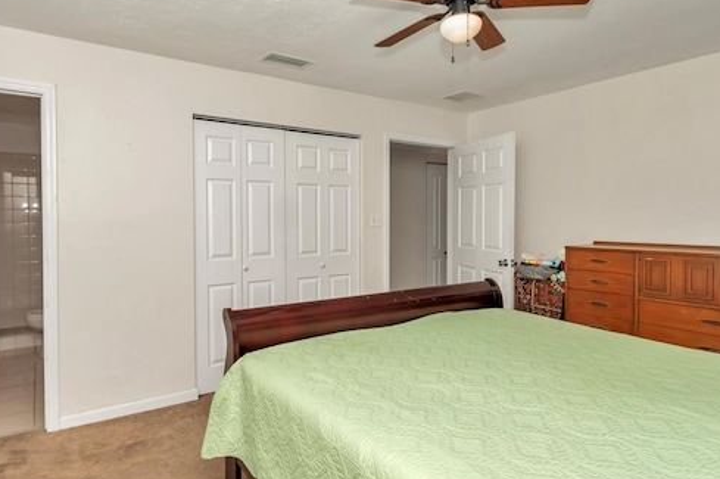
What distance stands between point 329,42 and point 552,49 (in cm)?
149

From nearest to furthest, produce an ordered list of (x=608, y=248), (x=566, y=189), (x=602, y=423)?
(x=602, y=423)
(x=608, y=248)
(x=566, y=189)

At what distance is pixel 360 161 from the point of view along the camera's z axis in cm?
398

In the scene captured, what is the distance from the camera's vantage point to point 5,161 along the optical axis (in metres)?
4.20

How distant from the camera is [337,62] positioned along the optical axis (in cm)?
309

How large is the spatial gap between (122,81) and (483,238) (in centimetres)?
328

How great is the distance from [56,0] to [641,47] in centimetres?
351

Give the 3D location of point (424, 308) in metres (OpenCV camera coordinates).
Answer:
(0.38, 0.40, 2.59)

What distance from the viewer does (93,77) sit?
8.79ft

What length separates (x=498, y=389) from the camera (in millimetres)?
1536

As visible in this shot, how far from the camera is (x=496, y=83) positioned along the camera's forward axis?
11.8 feet

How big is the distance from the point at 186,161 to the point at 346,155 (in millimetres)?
1459

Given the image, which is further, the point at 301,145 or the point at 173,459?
the point at 301,145

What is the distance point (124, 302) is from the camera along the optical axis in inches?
112

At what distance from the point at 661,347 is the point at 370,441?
5.39ft

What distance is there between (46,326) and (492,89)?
3813 mm

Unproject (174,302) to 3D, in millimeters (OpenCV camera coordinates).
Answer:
(-1348, 455, 3062)

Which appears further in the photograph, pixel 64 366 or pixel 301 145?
pixel 301 145

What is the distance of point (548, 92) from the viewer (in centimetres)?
391

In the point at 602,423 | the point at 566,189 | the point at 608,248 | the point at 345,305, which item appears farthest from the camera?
the point at 566,189

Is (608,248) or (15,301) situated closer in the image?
(608,248)

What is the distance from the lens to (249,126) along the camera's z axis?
339cm

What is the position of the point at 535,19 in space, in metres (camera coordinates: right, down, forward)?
(0.98, -1.24, 2.44)
